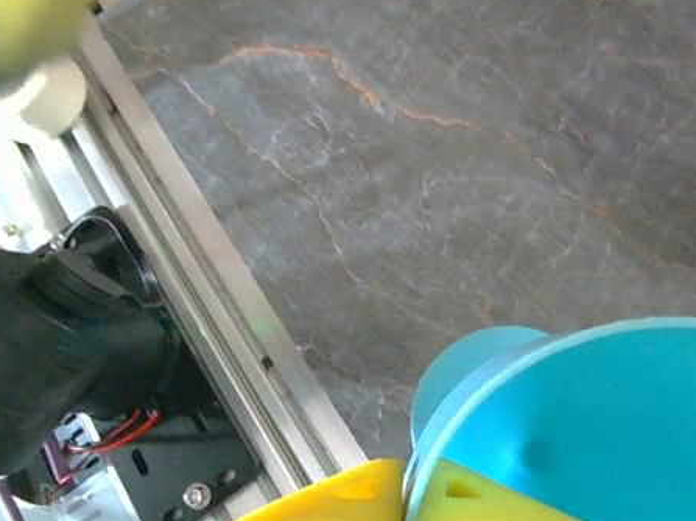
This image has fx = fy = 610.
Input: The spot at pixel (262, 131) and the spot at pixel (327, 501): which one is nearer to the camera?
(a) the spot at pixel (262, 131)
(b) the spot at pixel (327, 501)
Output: (b)
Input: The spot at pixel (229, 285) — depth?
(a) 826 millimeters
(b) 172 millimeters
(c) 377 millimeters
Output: (c)
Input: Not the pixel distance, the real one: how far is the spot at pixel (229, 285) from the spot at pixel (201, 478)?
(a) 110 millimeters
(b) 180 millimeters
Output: (a)
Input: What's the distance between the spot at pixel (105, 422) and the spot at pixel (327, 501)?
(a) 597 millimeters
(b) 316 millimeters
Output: (b)
